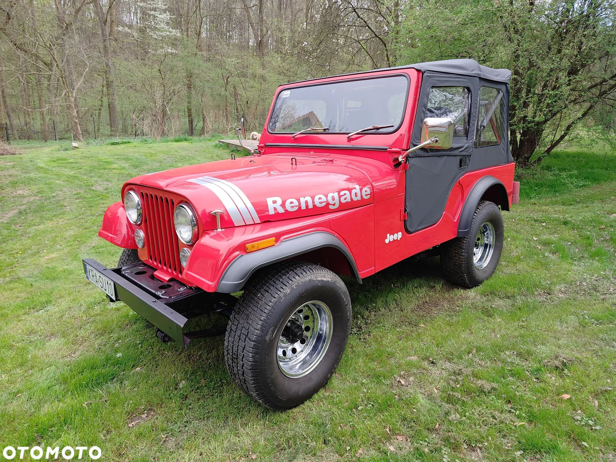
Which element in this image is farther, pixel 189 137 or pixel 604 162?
pixel 189 137

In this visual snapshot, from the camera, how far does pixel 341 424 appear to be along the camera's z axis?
235 centimetres

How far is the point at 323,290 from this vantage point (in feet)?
8.02

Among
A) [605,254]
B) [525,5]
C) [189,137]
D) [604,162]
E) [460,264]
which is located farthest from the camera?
[189,137]

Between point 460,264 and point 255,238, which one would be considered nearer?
point 255,238

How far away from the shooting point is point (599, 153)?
11383mm

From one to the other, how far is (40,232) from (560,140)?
408 inches

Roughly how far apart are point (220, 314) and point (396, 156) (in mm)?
1741

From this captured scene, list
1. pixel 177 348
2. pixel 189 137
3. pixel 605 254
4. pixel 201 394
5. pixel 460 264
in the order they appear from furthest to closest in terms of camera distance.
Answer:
pixel 189 137 > pixel 605 254 > pixel 460 264 > pixel 177 348 > pixel 201 394

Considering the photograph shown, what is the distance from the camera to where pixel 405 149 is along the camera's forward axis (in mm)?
2982

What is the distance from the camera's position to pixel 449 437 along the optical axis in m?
2.24

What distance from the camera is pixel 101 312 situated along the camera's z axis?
3.77 m

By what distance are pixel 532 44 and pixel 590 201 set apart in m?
3.11

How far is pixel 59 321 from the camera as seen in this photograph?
3617 mm

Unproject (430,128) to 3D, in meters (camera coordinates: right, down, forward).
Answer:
(0.82, -0.69, 2.66)

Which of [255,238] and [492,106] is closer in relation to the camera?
[255,238]

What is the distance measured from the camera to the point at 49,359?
3053mm

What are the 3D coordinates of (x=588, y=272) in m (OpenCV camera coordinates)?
(3.02, 0.44, 4.25)

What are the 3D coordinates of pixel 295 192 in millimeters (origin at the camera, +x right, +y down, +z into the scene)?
(-80, -243, 2480)

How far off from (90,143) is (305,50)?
8199 millimetres

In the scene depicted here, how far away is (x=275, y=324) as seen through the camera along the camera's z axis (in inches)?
86.7

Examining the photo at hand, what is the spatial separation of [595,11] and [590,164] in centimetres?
439

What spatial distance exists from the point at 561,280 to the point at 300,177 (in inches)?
124
